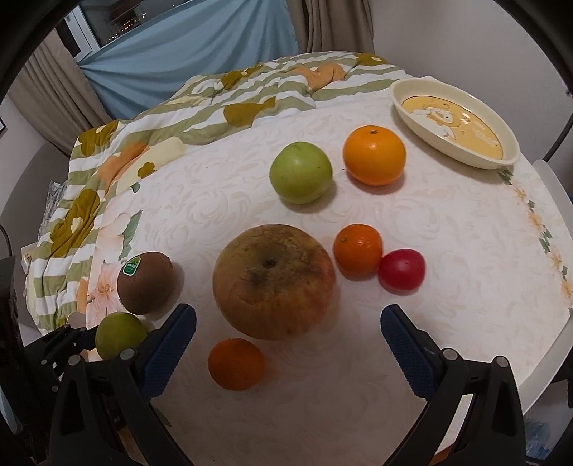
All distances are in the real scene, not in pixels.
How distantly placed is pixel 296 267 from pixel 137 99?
1.625 meters

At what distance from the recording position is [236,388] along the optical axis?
11.7 cm

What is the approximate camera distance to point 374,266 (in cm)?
14.1

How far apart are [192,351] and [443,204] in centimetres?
25.8

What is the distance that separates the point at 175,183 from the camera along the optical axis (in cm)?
25.0

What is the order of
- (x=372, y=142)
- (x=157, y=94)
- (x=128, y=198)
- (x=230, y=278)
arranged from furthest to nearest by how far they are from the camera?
(x=157, y=94) > (x=128, y=198) > (x=372, y=142) > (x=230, y=278)

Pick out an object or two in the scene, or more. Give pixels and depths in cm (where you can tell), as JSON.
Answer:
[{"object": "blue sheet", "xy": [186, 50]}, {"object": "cream dish", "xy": [455, 121], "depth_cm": 20.6}, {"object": "quilt", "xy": [222, 107], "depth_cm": 59.5}]

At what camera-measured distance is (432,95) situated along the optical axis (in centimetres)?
23.3

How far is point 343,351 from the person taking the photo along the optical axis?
135 mm

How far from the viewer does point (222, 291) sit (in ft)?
0.365

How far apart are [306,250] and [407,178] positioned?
14.5 cm

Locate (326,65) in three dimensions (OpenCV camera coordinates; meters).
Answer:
(0.163, -0.741, 0.672)

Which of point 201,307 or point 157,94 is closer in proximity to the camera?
point 201,307

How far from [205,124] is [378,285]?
692 mm

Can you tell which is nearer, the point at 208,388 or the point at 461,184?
the point at 208,388

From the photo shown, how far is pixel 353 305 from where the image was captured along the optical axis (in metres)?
0.148

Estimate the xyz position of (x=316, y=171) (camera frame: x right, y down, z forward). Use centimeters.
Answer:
(2.3, -5.6, 16.1)

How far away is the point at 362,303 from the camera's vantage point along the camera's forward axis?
148mm
